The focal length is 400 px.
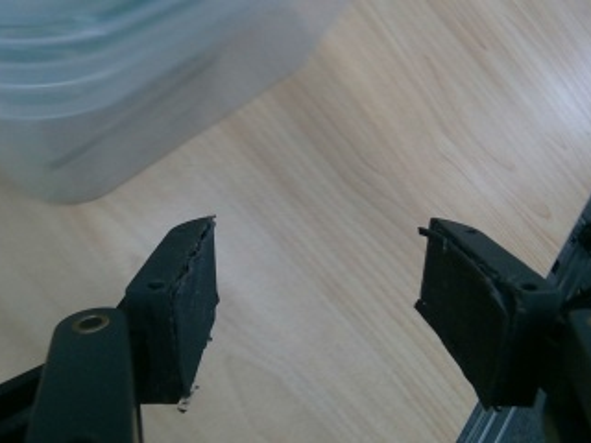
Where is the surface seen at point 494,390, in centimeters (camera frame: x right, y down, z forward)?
(3.7, 3.2, 7.6)

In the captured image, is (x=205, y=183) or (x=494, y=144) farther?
(x=494, y=144)

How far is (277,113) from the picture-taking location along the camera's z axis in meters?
0.215

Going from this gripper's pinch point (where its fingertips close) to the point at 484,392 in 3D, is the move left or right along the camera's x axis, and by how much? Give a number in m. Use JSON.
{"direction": "right", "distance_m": 0.031}

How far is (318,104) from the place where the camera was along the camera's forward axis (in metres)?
0.228

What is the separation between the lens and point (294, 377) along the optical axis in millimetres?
183

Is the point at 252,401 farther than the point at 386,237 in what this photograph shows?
No

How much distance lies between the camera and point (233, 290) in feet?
0.599

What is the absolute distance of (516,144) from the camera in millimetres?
288

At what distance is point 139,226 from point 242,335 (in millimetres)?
66

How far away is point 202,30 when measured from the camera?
20.9cm

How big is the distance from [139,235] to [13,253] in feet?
0.152

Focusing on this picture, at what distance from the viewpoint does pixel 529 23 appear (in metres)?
0.331

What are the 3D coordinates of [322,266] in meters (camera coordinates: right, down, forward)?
(0.013, 0.023, 0.204)

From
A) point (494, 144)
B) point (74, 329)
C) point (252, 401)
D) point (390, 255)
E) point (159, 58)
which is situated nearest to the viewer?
point (74, 329)

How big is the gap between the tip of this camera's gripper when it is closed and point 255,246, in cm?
8.3

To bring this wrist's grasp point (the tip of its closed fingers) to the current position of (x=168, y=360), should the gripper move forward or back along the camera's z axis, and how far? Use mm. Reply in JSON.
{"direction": "back", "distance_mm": 38}

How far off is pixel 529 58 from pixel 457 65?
0.270ft

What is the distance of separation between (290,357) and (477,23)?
281 mm

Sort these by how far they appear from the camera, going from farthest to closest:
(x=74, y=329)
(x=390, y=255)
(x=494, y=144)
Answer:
(x=494, y=144) → (x=390, y=255) → (x=74, y=329)

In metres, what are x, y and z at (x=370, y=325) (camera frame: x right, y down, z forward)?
(0.038, 0.053, 0.206)

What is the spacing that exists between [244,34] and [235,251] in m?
0.122

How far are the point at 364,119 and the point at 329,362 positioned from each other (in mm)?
138

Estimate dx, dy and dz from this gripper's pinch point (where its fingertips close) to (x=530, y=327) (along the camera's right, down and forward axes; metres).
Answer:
(0.036, 0.012, -0.041)

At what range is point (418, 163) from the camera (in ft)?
0.810

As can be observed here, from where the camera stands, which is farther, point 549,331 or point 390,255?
point 390,255

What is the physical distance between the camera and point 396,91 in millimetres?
254
